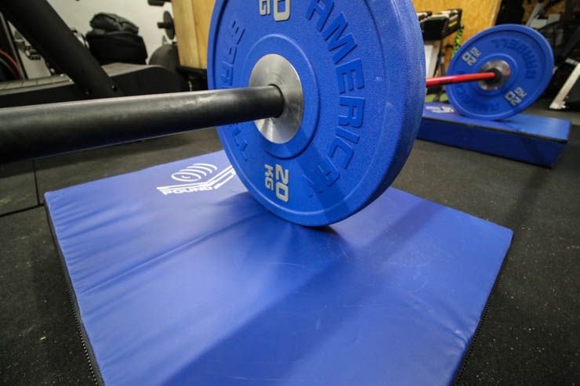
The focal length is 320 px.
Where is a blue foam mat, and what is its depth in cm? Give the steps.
Location: (497, 134)
Opposite edges: (422, 123), (564, 143)
Size in the image = sqrt((564 - 422)^2 + (143 - 123)^2) = 143 px
Actual size: about 59.9 cm
Distance = focal length * actual size / size in the image = 320 * 59.9 / 143 = 134.0 cm
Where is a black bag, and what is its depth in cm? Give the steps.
Location: (115, 40)
Opposite edges: (90, 23), (146, 58)
Size in the image = sqrt((146 - 90)^2 + (58 - 23)^2) = 66 px
Actual size: about 39.2 cm
Distance = focal length * actual size / size in the image = 320 * 39.2 / 66 = 190.1 cm
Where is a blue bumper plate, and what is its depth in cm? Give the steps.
Location: (513, 56)
Opposite edges: (453, 106), (546, 41)
Size in the image = sqrt((546 - 453)^2 + (106 - 41)^2) = 113 px
Actual size: about 47.3 cm
Distance = focal length * actual size / size in the image = 320 * 47.3 / 113 = 133.9 cm
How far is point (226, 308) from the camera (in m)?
0.56
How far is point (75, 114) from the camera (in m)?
0.47
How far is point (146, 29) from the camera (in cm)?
247.3
